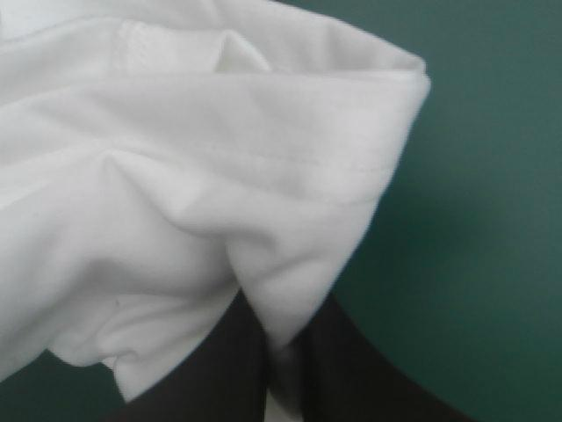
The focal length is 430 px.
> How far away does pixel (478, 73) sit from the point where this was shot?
about 13.8 cm
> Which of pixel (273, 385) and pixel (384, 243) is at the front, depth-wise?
pixel (273, 385)
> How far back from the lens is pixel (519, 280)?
about 14.9 cm
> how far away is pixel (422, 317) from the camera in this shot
about 15.8 cm
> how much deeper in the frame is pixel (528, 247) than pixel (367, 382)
about 7.6 cm
